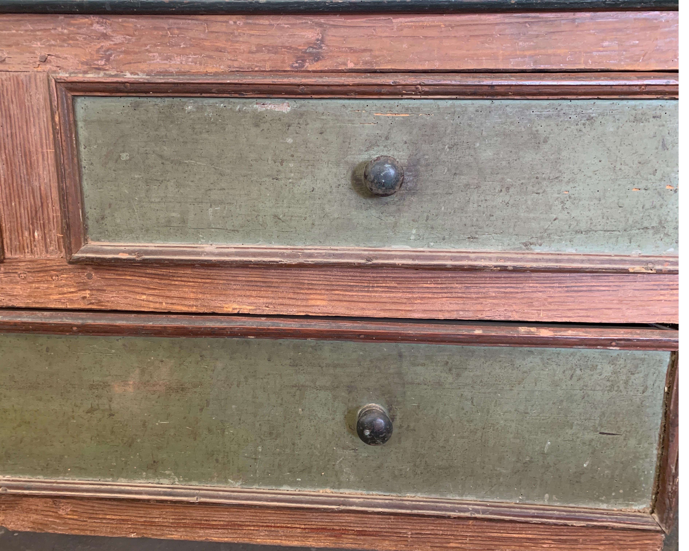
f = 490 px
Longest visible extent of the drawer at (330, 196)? 530 mm.
